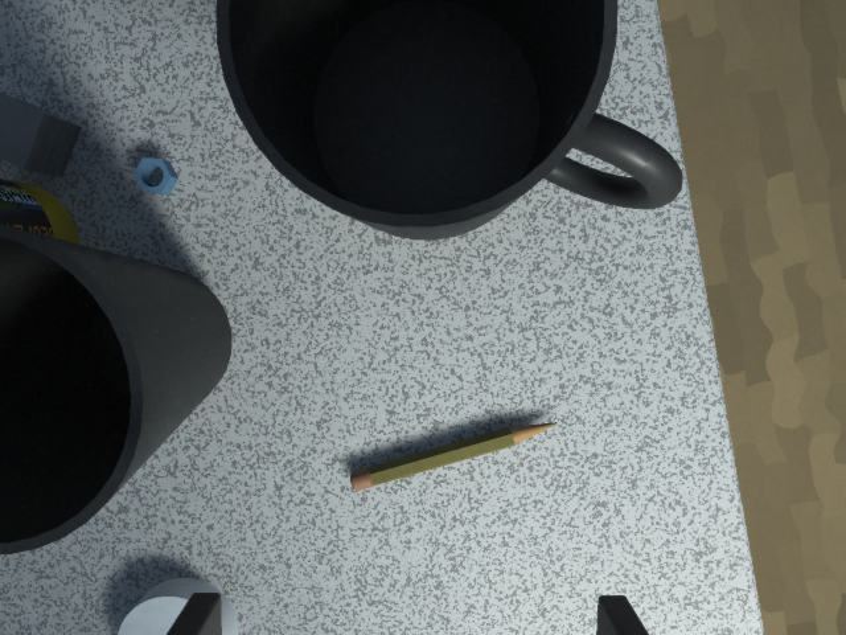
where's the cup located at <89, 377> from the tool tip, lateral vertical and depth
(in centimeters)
Left: 13 cm, up: 3 cm and forward: 11 cm
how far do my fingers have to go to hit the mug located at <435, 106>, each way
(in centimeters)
Right: 1 cm, up: 13 cm and forward: 11 cm
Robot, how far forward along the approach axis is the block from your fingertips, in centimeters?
10 cm
